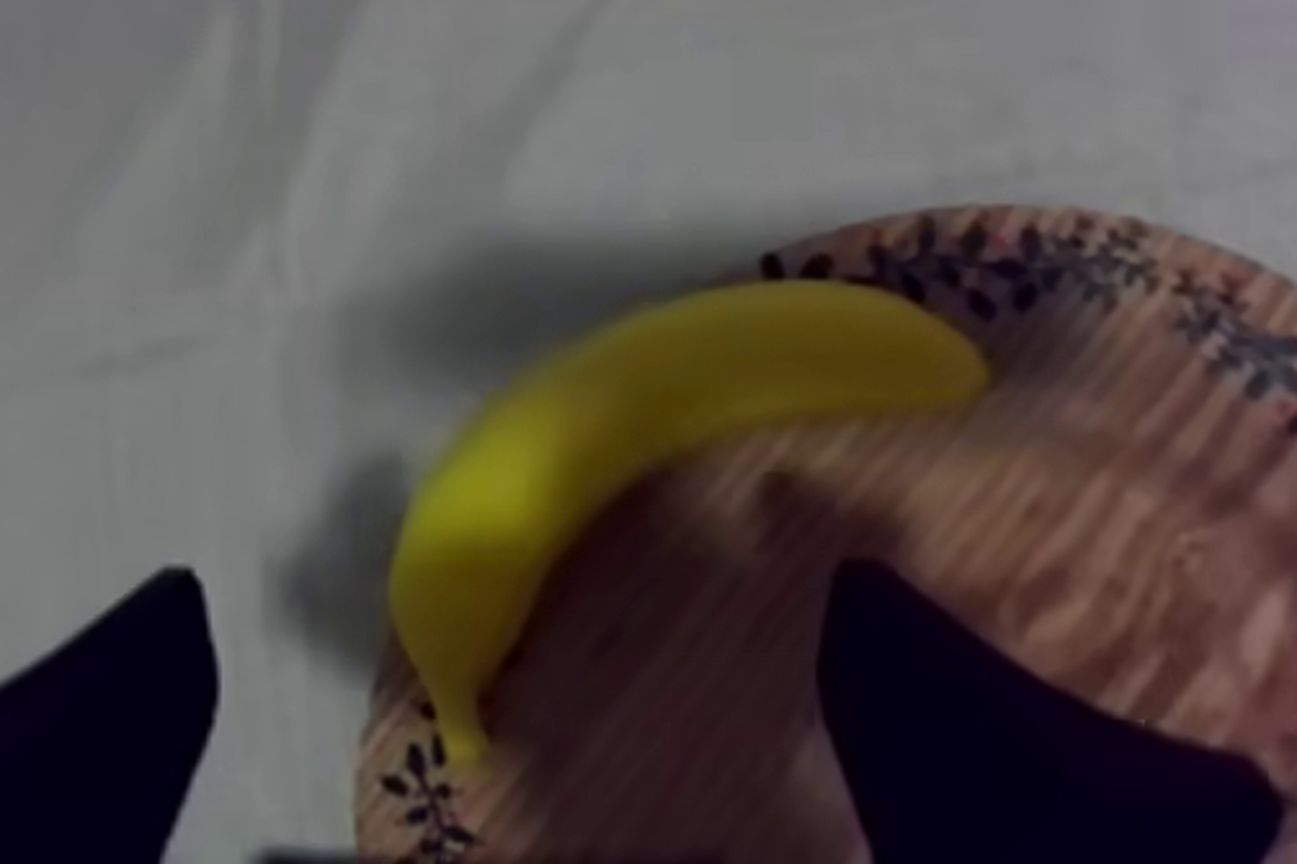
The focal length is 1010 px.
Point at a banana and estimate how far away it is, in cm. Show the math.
Pixel: (746, 357)
Edges: (401, 637), (878, 290)
Span in the image = √((878 - 401)² + (637 - 290)²) = 590 px
Actual span ≈ 13.0 cm
Distance = focal length × actual span / span in the image = 1010 × 13.0 / 590 = 22.3 cm
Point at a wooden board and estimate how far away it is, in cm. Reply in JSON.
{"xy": [1135, 514], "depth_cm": 20.1}
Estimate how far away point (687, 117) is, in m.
0.25
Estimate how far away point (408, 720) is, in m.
0.24
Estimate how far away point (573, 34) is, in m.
0.26
